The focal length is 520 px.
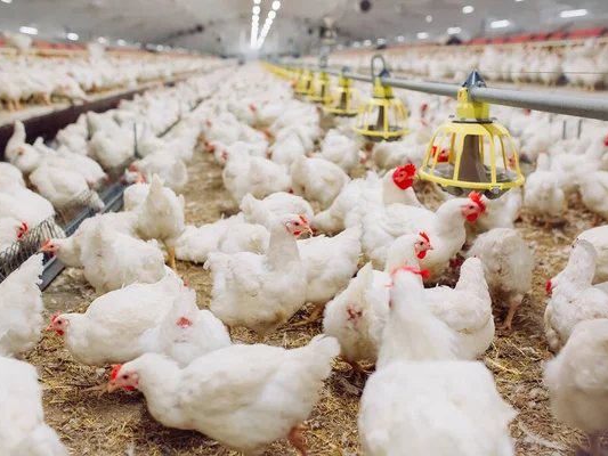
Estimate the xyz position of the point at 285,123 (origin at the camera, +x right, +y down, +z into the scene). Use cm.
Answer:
(-30, -171, 845)

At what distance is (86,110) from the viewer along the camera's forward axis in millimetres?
8814

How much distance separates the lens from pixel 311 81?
873cm

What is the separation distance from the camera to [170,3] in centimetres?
1799

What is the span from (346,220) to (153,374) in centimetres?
231

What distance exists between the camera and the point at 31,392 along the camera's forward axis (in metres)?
1.79

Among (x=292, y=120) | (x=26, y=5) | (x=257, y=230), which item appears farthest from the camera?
(x=26, y=5)

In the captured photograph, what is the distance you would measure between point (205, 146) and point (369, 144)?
2556 mm

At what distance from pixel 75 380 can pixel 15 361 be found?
0.81 meters

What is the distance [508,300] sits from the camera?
327 centimetres

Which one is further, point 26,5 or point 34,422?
point 26,5

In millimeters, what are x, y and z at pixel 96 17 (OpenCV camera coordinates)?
(-7283, -7383, 18037)

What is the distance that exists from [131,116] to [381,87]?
5905 millimetres

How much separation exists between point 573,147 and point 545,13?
32.5ft

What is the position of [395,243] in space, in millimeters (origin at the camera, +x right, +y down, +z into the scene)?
(502, 85, 2848)

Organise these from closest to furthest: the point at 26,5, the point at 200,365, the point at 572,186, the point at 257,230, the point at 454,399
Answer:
the point at 454,399, the point at 200,365, the point at 257,230, the point at 572,186, the point at 26,5

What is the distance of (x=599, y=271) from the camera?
3.23m

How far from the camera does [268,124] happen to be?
1003cm

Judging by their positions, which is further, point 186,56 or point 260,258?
point 186,56

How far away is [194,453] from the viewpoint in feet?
7.04

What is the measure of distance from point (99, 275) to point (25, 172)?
303cm

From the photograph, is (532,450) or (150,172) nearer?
(532,450)

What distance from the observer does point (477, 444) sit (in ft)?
4.56
